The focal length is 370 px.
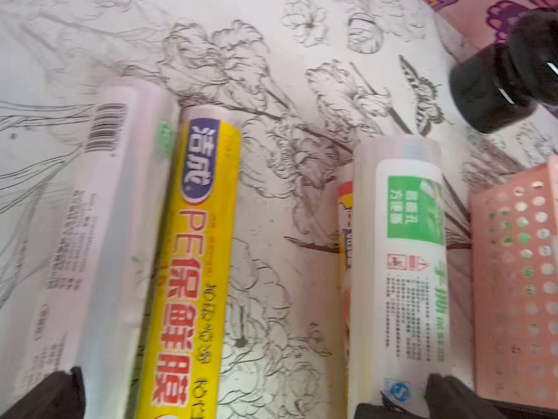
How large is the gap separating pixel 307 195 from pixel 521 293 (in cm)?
19.9

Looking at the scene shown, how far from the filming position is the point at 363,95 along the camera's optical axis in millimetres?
365

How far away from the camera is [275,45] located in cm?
32.1

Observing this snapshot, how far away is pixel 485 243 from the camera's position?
375 millimetres

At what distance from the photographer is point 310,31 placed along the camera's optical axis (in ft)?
1.147

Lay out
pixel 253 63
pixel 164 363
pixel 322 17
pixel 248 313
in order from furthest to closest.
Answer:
pixel 322 17 > pixel 253 63 > pixel 248 313 > pixel 164 363

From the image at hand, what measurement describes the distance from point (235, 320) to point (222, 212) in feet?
0.230

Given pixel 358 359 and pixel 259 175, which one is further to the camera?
pixel 259 175

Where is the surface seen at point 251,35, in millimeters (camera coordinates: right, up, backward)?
(-25, 140, -308)

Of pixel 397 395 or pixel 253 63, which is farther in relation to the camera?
pixel 253 63

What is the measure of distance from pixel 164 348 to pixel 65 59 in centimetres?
17.7

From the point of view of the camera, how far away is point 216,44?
0.286 metres

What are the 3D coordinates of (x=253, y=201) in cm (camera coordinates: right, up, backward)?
(-2.0, 0.6, -26.6)

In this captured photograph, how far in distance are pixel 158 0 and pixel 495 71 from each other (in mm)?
361

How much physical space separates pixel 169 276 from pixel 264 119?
15.2 centimetres

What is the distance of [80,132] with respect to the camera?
0.215 metres

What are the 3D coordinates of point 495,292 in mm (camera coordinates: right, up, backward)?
(192, -69, -347)

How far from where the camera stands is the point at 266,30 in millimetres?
319

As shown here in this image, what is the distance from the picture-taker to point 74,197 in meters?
0.169

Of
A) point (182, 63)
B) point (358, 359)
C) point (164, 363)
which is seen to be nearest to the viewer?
point (164, 363)

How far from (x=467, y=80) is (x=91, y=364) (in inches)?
18.07

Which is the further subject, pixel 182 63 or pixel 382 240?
pixel 182 63

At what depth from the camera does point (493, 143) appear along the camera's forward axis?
0.471 m
